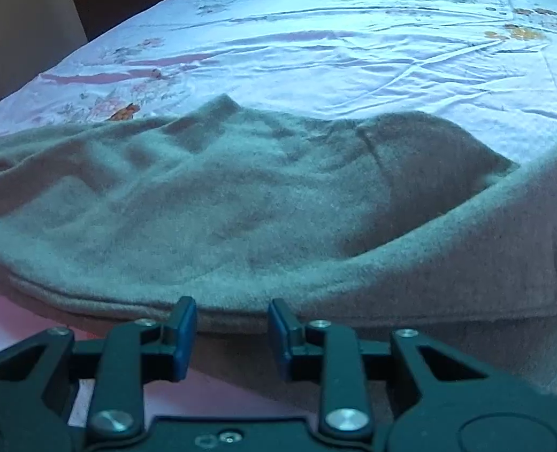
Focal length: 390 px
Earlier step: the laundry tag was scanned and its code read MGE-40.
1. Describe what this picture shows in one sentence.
A black robot gripper is in front of a rumpled grey-green piece of fabric spread over a pale sheet with a floral pattern.
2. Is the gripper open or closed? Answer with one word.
Open
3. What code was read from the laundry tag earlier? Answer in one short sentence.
The laundry tag's code was MGE-40.
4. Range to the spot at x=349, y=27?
54.3 centimetres
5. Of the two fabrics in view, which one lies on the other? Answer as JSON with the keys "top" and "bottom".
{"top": "grey-green cloth", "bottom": "white floral sheet"}
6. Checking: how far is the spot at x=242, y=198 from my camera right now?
26.6 centimetres
